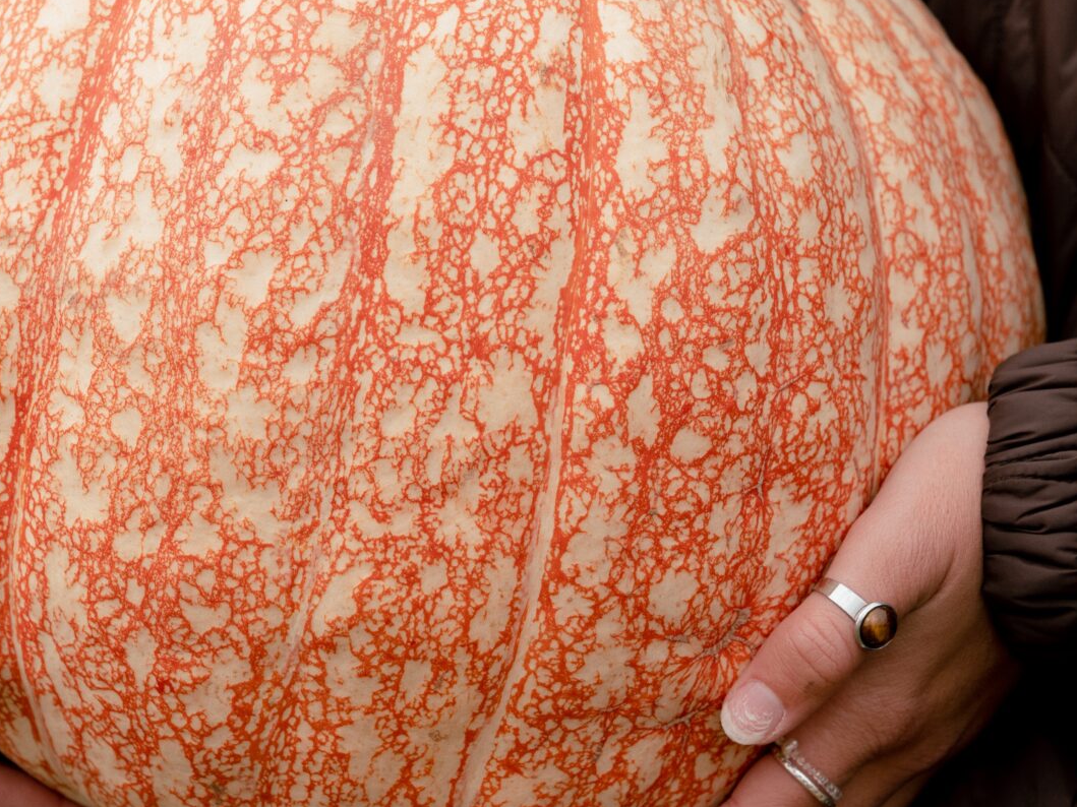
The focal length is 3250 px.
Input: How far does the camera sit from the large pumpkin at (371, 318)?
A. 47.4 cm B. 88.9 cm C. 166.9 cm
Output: B.
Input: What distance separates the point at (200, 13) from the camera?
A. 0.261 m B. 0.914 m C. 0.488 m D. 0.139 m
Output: B.
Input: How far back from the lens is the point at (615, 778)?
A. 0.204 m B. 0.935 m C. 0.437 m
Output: B.
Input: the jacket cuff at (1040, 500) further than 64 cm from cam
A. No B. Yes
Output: B.
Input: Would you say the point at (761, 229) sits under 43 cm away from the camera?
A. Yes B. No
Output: B.
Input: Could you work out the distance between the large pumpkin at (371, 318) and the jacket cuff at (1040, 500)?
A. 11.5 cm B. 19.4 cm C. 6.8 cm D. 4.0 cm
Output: B.
